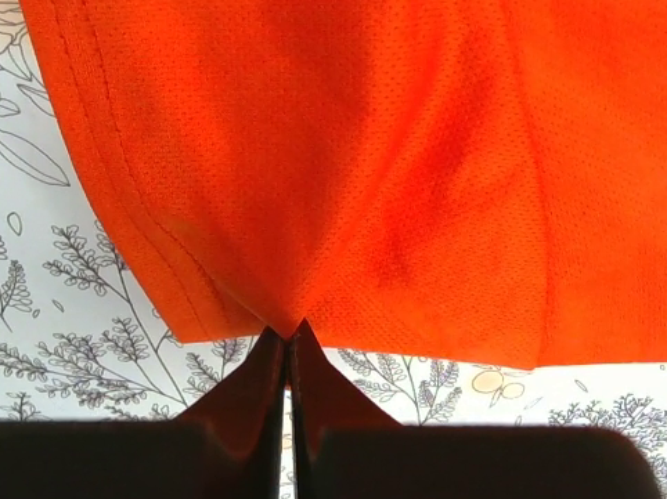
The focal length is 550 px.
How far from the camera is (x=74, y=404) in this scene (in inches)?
7.06

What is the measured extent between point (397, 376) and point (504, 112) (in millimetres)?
92

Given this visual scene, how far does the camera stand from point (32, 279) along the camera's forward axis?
0.481ft

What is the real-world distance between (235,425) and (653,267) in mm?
134

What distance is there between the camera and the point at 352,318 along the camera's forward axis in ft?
0.52

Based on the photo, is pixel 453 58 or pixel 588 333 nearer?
pixel 453 58

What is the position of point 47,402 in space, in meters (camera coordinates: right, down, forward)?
(-0.098, 0.053, 0.178)

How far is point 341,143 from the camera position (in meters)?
0.12

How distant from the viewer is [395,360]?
17.6 cm

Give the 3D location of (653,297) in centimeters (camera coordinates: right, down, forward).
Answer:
(9.3, 1.4, 16.4)

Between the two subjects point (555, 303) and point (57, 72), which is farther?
point (555, 303)

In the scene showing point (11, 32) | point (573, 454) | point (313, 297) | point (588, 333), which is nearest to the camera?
point (573, 454)

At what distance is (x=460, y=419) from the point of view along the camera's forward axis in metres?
0.20

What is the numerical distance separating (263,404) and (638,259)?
122mm

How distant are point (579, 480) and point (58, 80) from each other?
120 mm

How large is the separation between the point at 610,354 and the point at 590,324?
0.02m

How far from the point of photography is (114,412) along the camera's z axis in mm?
183

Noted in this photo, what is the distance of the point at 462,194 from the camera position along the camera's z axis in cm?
14.1

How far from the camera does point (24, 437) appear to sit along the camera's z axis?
1.25 inches

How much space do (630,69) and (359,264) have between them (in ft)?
0.25

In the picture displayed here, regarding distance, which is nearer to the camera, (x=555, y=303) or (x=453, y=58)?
(x=453, y=58)

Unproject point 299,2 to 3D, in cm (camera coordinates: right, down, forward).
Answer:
(-0.7, -4.8, 10.6)

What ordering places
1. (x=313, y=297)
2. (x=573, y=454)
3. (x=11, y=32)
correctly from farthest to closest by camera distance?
(x=313, y=297) > (x=11, y=32) > (x=573, y=454)
